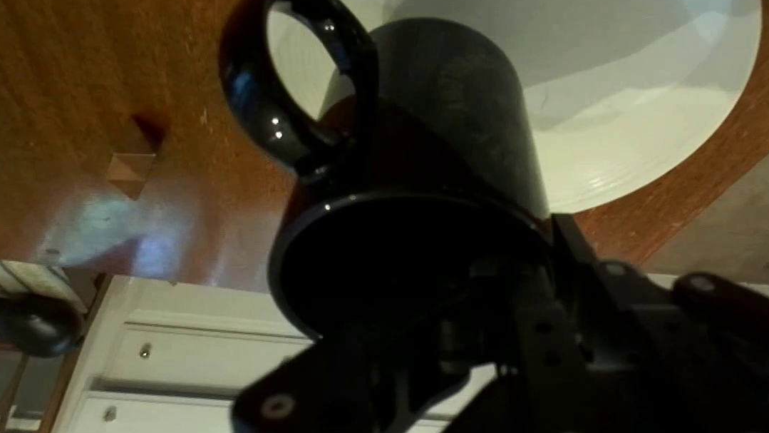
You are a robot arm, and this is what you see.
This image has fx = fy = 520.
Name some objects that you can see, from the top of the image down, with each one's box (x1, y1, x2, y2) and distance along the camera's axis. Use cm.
1. small wooden pyramid: [106, 116, 163, 200]; 32.3 cm
2. white drawer cabinet: [125, 278, 304, 337]; 168.7 cm
3. white drawer cabinet: [103, 325, 310, 391]; 161.0 cm

